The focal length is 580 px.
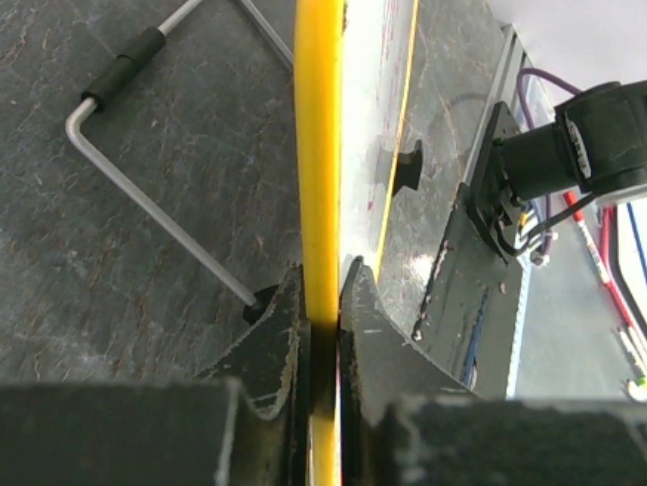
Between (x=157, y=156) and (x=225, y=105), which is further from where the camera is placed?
(x=225, y=105)

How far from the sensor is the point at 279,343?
0.094 m

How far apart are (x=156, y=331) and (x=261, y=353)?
146mm

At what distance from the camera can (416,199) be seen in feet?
1.368

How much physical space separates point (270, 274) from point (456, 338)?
181 mm

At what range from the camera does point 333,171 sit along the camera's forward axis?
0.082 meters

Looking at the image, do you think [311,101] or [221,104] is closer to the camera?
[311,101]

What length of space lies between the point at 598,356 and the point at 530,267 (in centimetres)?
18.9

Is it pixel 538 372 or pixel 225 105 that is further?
pixel 538 372

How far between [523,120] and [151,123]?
545 millimetres

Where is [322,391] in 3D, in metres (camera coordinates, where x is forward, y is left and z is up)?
(0.107, 0.000, -0.027)

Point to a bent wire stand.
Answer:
(126, 68)

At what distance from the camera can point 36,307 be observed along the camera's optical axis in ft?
0.630

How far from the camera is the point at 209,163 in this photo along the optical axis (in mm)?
267

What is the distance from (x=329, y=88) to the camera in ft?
0.235

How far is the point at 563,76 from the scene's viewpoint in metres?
0.764

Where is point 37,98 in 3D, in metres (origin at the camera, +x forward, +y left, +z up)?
(0.208, 0.104, 0.052)

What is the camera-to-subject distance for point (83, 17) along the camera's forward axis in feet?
0.758
